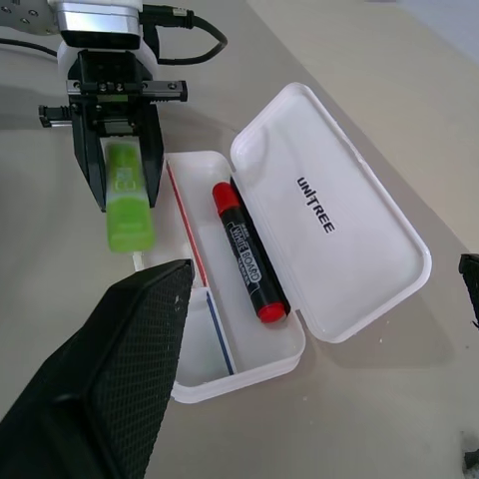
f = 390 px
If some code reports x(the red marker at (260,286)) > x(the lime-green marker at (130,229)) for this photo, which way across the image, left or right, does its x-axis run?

right

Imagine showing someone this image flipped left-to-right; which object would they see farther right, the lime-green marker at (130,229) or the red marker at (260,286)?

the lime-green marker

